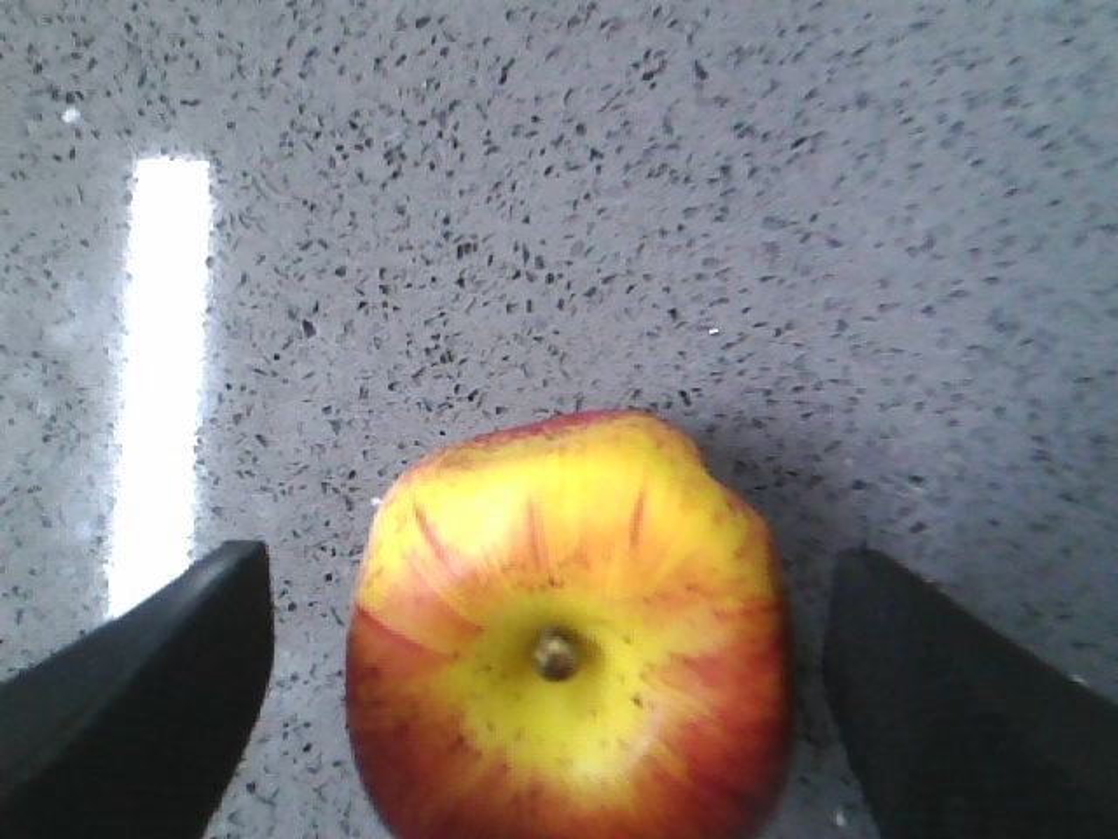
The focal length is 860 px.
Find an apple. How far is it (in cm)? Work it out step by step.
Location: (568, 651)
Edges: (350, 624), (786, 624)
Size in the image = 786 − 350 = 436 px
True size ≈ 5.6 cm
Distance = focal length × true size ÷ size in the image = 860 × 5.6 ÷ 436 = 11.0 cm
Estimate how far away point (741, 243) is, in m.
0.168
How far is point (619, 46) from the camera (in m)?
0.172
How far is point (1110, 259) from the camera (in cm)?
16.1
